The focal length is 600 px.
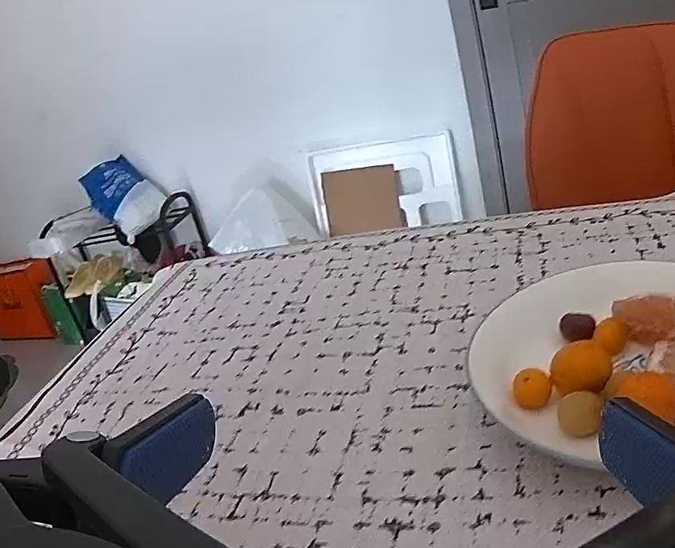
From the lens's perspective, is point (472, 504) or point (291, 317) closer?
point (472, 504)

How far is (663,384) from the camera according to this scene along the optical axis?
28.3 cm

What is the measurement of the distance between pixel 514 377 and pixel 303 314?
0.787ft

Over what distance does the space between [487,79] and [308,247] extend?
48.75 inches

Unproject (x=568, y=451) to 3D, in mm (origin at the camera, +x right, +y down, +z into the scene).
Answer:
(113, 90, 275)

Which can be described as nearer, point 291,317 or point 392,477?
point 392,477

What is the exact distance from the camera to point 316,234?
6.369 feet

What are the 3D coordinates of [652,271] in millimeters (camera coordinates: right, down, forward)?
(230, -1, 400)

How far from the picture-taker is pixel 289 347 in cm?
50.0

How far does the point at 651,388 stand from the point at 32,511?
295 millimetres

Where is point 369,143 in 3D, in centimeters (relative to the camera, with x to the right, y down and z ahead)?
(10.0, -41.8, 189.2)

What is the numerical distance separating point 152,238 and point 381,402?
1848 mm

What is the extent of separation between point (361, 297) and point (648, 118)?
55.4 cm

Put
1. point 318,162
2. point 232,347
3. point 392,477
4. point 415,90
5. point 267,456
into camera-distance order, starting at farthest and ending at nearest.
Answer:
point 318,162
point 415,90
point 232,347
point 267,456
point 392,477

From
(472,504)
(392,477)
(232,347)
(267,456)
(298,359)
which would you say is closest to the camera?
(472,504)

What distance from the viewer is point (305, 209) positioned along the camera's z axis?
80.11 inches

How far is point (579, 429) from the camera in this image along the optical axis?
312 millimetres

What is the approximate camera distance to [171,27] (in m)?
1.87

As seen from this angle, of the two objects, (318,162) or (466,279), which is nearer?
(466,279)

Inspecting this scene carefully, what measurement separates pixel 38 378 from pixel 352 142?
153.3cm

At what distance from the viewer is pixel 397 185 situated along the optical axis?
74.10 inches

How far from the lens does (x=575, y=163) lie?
2.531 ft

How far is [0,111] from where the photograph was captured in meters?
2.17
